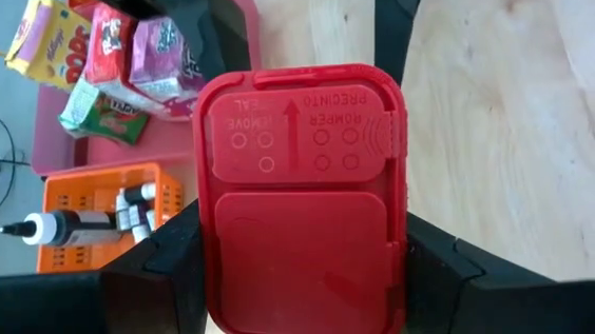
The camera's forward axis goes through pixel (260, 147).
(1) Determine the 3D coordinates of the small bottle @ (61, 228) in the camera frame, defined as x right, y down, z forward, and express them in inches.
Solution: (-7.1, 2.9, 12.2)
